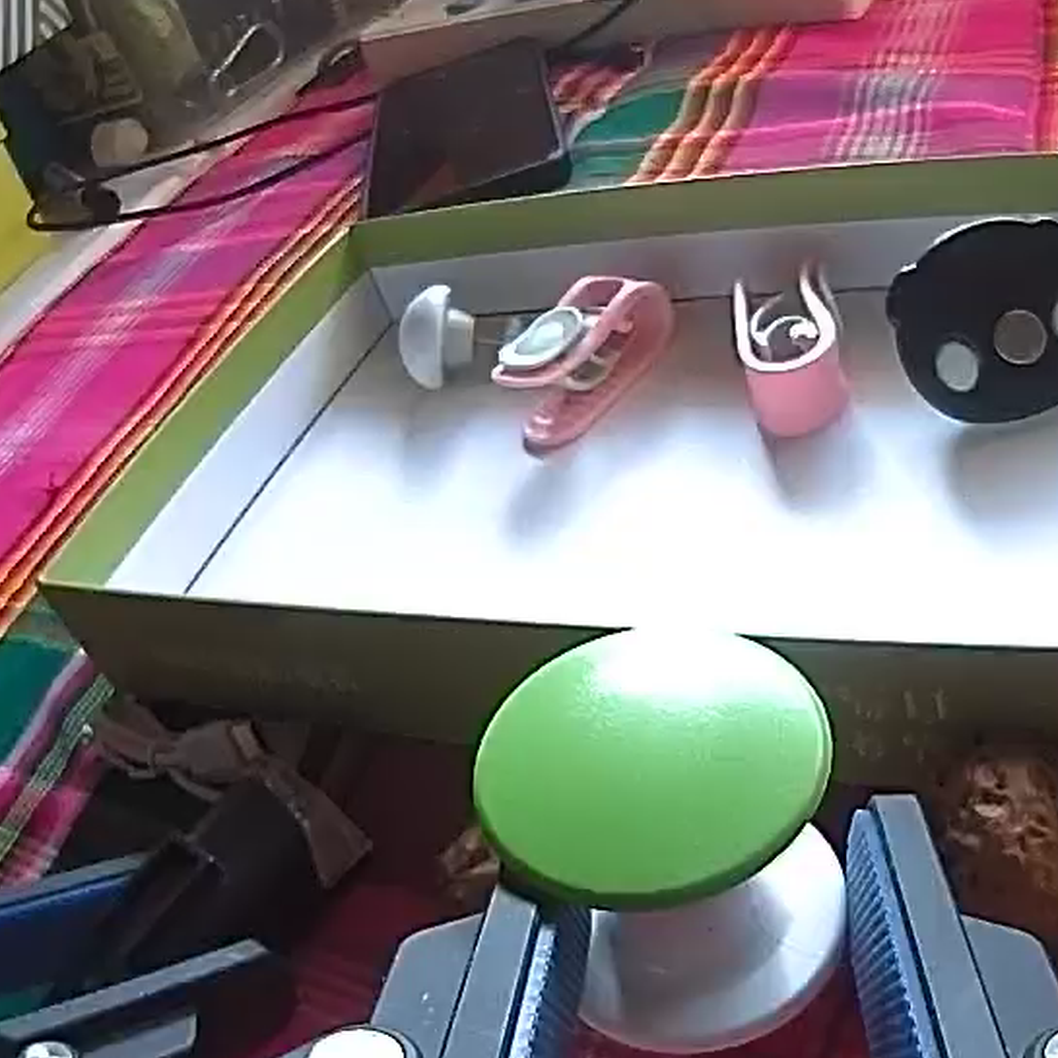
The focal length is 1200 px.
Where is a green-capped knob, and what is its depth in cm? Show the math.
Location: (655, 765)
Opposite edges: (474, 769), (829, 769)
Size in pixels = 829 − 474 = 355 px
Actual size ≈ 3.2 cm
Depth = focal length × actual size / size in pixels = 1200 × 3.2 / 355 = 10.8 cm
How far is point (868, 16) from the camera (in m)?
0.449
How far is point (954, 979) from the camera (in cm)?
8.7
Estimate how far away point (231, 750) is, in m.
0.210
